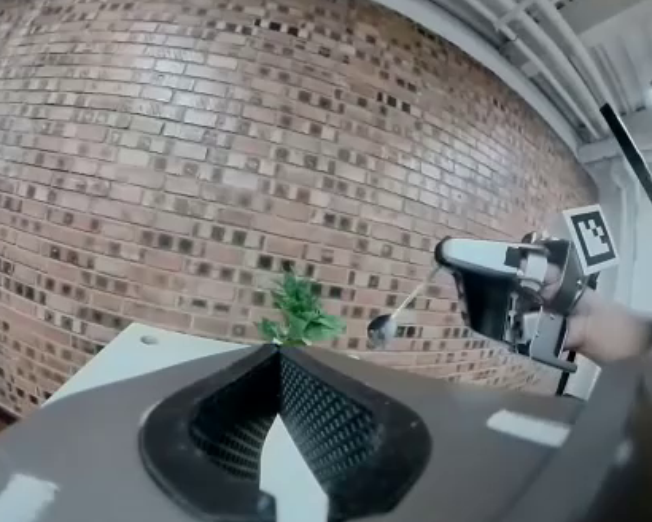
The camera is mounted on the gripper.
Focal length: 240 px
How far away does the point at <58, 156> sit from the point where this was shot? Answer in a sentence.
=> The distance from the camera to the point at <58, 156> is 448 millimeters.
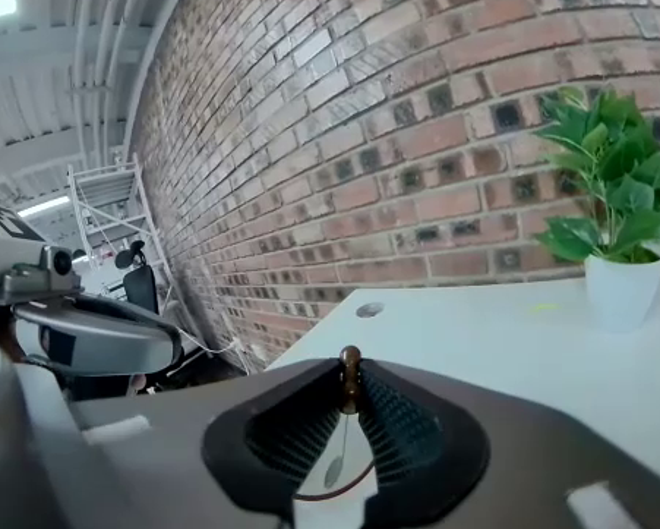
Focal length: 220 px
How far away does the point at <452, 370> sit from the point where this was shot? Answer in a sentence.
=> The distance from the camera to the point at <452, 370> is 230 millimeters.
